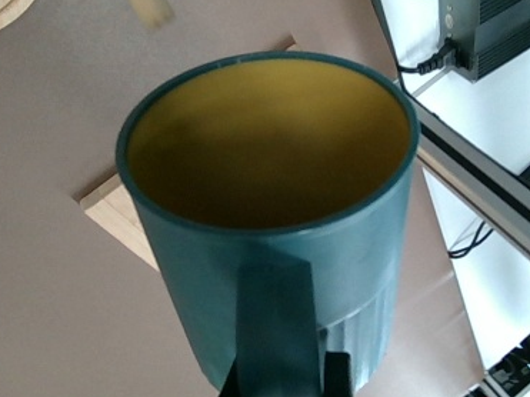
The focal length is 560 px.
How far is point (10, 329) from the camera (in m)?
0.522
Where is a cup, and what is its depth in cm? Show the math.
Position in the image: (272, 174)
Endpoints: (232, 59), (364, 382)
Size in pixels = √((364 - 232)² + (382 - 59)²) = 349 px
Physical size ≈ 11.0 cm
Distance from the camera = focal length × physical size / size in pixels = 560 × 11.0 / 349 = 17.7 cm
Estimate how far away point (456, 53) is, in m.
0.618
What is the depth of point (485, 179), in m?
0.528
